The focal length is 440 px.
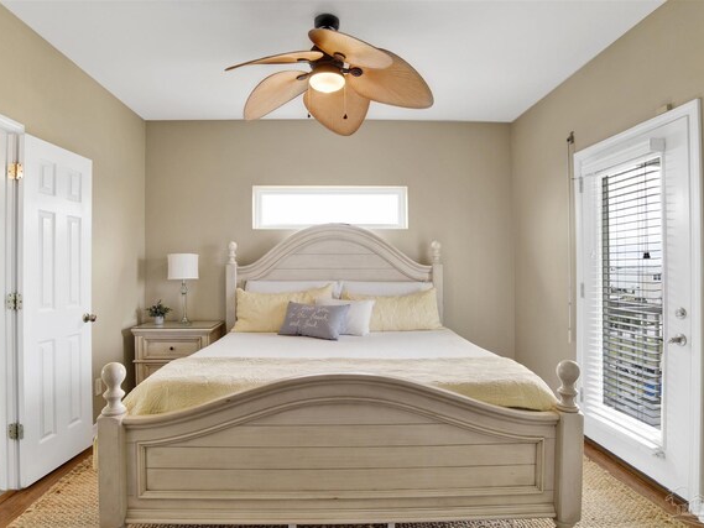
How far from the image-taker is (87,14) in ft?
7.69

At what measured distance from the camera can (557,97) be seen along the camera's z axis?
3418mm

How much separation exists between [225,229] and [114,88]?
141 cm

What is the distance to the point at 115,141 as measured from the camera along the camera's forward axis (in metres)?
3.47

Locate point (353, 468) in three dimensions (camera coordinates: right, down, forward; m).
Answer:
(0.00, 0.84, 1.81)

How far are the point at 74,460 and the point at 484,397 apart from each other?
2.59 meters

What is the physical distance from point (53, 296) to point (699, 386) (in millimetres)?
3468

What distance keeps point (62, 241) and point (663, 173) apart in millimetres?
3450

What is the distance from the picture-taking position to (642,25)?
252 centimetres

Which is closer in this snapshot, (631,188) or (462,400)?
(462,400)

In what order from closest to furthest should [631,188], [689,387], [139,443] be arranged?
1. [139,443]
2. [689,387]
3. [631,188]

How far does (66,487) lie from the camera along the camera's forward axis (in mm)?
2422

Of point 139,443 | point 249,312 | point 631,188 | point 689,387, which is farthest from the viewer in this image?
point 249,312

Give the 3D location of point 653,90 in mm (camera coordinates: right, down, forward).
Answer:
(1637, -941, 2451)

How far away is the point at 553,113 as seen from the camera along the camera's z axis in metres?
3.47

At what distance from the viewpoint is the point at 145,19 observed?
240 centimetres

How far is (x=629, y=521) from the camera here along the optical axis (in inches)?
85.4

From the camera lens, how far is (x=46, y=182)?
8.28 feet

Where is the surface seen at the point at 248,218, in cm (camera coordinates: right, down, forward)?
(-96, -42, 406)

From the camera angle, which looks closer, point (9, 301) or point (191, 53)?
point (9, 301)

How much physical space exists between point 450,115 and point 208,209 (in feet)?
7.74

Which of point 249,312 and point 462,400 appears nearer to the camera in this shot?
point 462,400

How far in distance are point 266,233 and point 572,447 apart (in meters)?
3.01
